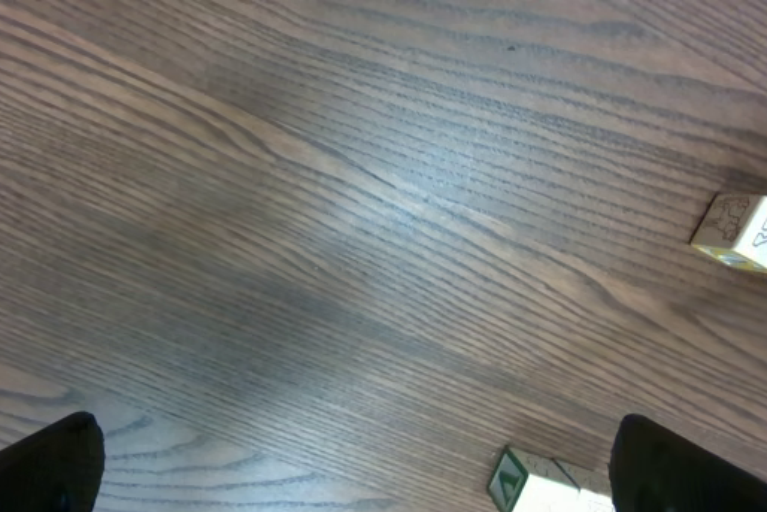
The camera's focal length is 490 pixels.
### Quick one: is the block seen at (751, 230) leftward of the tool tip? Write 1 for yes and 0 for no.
0

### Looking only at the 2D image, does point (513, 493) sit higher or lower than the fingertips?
Point (513, 493) is lower in the 2D image.

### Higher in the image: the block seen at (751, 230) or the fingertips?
In the image, the block seen at (751, 230) appears higher than the fingertips.

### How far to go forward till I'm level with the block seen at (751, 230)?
15.0 cm ahead.

